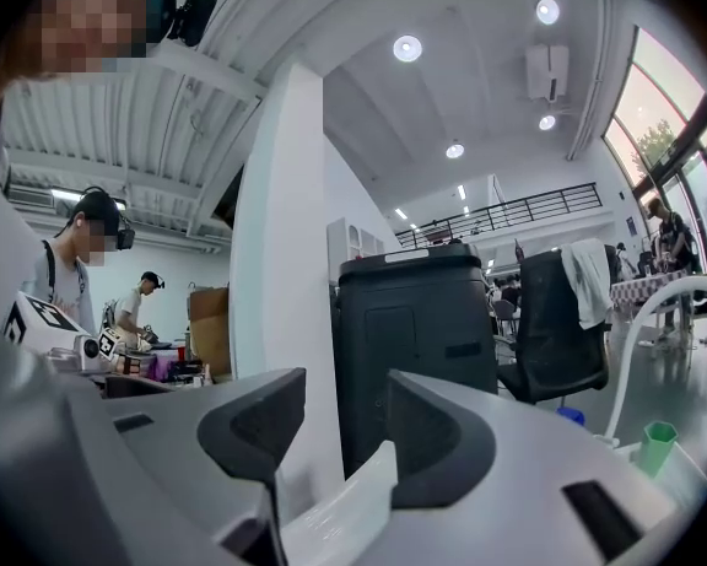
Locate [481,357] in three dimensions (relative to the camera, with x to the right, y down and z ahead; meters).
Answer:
(0.398, 0.232, 0.491)

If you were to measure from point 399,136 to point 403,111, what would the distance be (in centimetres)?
76.0

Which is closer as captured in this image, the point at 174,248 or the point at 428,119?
the point at 174,248

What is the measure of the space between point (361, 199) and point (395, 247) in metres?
1.160

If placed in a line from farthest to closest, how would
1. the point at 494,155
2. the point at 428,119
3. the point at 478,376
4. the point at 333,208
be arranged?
the point at 494,155, the point at 428,119, the point at 333,208, the point at 478,376

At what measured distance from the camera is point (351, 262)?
595mm

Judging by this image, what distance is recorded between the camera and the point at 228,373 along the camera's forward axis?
48.36 inches

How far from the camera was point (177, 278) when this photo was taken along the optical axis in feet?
8.892

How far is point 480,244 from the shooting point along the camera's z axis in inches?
182.34

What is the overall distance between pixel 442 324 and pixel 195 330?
159.5 cm

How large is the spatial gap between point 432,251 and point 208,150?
7.970 feet

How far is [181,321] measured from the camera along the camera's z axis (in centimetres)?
264.0

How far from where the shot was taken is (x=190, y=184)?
182.5cm

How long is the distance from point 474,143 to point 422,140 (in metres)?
1.531

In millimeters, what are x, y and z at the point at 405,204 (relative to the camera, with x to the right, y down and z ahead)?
(1815, -2712, 6022)

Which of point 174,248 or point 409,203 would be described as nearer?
point 174,248

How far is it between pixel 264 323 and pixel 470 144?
21.132ft

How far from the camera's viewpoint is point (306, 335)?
502 millimetres

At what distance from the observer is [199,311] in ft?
3.694

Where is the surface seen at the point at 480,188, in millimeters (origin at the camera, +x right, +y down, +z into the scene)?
(4105, -3018, 4940)

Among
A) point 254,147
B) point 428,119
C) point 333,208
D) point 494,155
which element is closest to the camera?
point 254,147

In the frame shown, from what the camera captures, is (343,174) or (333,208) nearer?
(333,208)

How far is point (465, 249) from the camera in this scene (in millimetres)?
512
